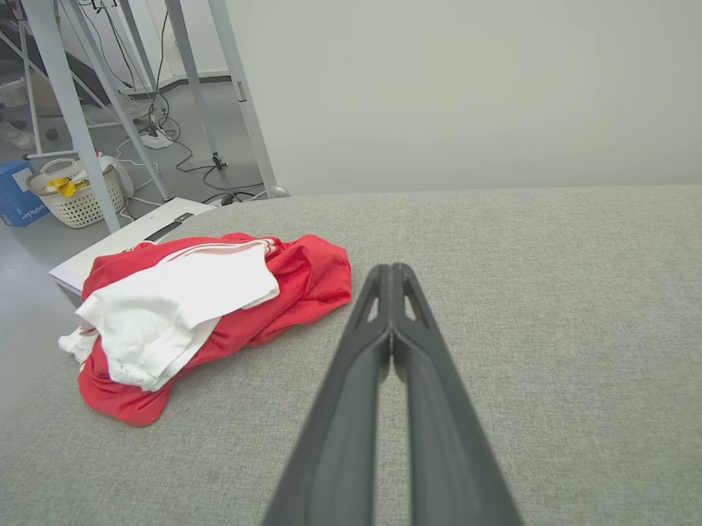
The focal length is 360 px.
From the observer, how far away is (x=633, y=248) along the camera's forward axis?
0.285m

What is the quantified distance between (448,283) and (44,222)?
1.460m

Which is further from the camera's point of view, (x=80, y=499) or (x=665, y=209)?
(x=665, y=209)

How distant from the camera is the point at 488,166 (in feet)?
1.938

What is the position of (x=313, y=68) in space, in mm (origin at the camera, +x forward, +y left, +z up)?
(552, 59, 307)

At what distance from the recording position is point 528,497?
172mm

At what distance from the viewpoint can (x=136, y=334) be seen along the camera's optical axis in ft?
0.742

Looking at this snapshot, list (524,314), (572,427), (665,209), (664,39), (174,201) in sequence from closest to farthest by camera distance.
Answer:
1. (572,427)
2. (524,314)
3. (665,209)
4. (664,39)
5. (174,201)

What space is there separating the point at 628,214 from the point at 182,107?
239.1cm

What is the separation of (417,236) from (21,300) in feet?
3.522

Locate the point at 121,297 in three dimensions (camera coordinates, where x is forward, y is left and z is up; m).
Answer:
(0.231, 0.143, -0.021)

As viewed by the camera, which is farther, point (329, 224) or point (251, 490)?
point (329, 224)

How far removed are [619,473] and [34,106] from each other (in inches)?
92.09

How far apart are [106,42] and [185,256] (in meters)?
2.279

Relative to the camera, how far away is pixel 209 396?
24.3 centimetres

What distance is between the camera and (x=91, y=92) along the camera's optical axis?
1.810m

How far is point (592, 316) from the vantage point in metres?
0.238

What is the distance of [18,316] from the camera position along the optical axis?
87.8 centimetres

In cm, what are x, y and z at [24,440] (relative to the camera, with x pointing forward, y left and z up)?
(24.5, 21.8, -11.9)

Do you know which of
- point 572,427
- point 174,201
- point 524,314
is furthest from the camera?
point 174,201

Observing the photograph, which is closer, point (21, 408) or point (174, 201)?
point (21, 408)

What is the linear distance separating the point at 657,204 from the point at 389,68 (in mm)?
399

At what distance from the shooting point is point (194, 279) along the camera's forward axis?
0.761 feet
